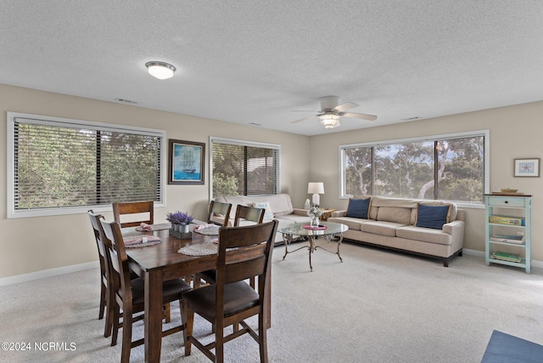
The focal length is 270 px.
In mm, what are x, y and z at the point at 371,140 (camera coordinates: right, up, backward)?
(2141, 874, -5840)

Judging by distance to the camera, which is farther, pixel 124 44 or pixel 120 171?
pixel 120 171

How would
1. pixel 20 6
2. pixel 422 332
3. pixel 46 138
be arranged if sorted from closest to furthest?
1. pixel 20 6
2. pixel 422 332
3. pixel 46 138

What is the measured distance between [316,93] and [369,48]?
123cm

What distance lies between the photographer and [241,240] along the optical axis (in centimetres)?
161

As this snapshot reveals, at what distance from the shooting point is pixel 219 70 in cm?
282

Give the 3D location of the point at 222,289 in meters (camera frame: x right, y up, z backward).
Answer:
(-0.29, -0.64, -1.61)

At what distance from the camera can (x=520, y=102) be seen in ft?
12.9

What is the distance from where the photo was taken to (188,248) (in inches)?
76.7

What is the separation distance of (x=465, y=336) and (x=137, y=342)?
253cm

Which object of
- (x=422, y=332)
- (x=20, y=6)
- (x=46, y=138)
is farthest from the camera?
(x=46, y=138)

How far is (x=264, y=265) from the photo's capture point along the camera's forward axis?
1822 mm

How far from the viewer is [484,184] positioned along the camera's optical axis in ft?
14.5

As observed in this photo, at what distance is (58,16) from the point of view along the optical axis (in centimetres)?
189

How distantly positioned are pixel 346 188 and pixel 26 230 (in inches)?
225

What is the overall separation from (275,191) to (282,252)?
198 centimetres

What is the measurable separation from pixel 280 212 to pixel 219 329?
14.2 ft

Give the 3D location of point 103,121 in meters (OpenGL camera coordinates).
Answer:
(-2.41, 0.85, -3.91)

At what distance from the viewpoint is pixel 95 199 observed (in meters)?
3.89

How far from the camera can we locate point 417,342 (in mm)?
2137

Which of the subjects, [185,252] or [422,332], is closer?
[185,252]

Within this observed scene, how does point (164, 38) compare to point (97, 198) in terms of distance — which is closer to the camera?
point (164, 38)

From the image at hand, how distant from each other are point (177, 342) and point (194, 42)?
7.91ft
